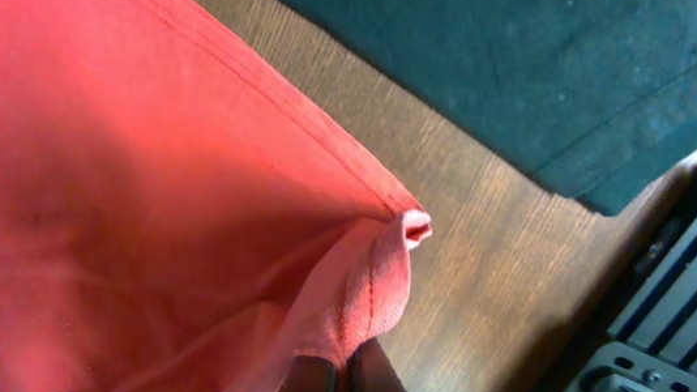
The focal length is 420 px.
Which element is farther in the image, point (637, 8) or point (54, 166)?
point (54, 166)

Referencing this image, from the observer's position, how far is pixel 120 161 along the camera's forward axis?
243 mm

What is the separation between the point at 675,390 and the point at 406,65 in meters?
0.23

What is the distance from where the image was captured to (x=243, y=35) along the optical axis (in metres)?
0.23

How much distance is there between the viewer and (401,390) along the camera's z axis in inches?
2.58

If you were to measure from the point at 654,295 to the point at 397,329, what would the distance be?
0.14 meters

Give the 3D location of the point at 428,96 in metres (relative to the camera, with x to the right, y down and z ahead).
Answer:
(0.042, -0.053, 0.224)

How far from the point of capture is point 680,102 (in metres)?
0.21

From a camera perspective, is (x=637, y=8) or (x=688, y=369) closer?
(x=637, y=8)

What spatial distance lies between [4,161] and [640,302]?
37.9cm

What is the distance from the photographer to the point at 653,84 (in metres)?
0.21

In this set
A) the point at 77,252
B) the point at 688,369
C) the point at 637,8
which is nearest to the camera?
the point at 637,8

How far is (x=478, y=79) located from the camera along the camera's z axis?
21.9 cm

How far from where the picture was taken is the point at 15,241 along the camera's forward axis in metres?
0.27

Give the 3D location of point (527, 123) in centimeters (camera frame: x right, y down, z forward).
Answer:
(9.4, -3.8, 22.3)

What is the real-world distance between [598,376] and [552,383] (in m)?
0.03

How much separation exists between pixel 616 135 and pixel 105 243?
11.83 inches

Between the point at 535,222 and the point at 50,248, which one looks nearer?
the point at 535,222

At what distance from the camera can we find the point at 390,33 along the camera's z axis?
0.709 feet

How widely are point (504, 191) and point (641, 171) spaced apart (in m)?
0.07

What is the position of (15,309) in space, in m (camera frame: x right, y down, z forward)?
(-0.228, 0.077, 0.283)

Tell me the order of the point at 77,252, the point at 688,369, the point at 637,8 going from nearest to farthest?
the point at 637,8 → the point at 688,369 → the point at 77,252

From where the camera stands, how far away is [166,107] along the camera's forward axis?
0.23 m
